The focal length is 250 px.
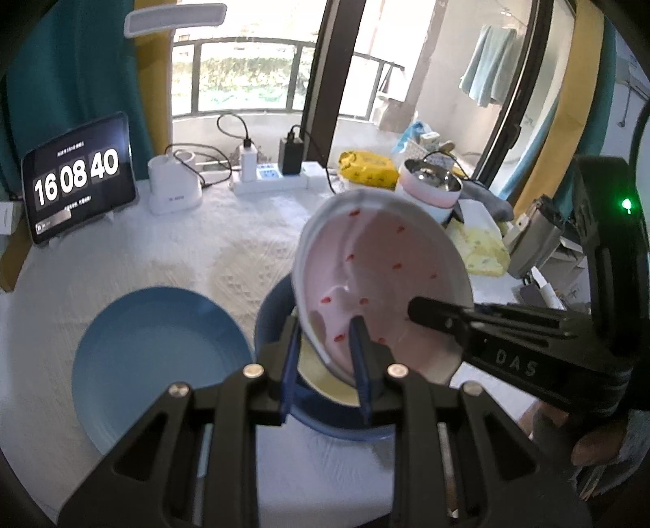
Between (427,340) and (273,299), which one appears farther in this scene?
(273,299)

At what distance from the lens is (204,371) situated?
0.21 metres

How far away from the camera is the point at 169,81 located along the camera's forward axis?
284 mm

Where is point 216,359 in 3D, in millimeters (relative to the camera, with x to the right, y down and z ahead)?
(-106, 96, 218)

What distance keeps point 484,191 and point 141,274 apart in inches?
27.19

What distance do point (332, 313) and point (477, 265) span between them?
13.46 inches

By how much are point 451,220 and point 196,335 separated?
44.5cm

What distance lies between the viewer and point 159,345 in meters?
0.21

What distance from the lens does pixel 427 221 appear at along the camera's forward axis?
0.534 ft

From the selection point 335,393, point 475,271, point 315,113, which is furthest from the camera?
point 315,113

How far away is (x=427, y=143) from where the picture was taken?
0.47 m

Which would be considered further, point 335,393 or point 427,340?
point 335,393

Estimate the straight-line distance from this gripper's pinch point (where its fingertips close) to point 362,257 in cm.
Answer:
6.7

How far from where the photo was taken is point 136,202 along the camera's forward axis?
35.7 centimetres

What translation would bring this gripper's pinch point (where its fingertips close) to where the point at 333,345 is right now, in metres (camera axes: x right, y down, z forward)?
(0.007, 0.017, 0.017)

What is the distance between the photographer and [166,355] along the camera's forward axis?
0.21 m

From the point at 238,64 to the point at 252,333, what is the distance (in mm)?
1563

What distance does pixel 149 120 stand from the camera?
31.2 cm

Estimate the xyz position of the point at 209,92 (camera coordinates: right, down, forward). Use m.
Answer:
(-0.699, -1.046, 1.154)

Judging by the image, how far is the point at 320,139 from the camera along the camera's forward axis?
22.65 inches

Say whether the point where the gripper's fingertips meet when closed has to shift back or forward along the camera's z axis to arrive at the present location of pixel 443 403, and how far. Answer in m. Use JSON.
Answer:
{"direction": "back", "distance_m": 0.065}

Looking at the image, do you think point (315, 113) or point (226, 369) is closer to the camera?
point (226, 369)

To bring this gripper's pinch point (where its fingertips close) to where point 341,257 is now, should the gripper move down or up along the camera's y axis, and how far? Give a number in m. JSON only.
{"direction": "up", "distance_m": 0.038}

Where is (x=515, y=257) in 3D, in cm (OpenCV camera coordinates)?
(38.1, -1.0, 38.6)

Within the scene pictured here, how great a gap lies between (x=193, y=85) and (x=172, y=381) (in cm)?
161.8

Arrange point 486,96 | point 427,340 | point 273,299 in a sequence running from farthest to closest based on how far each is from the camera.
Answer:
point 486,96 > point 273,299 > point 427,340

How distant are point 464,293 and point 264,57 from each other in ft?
5.35
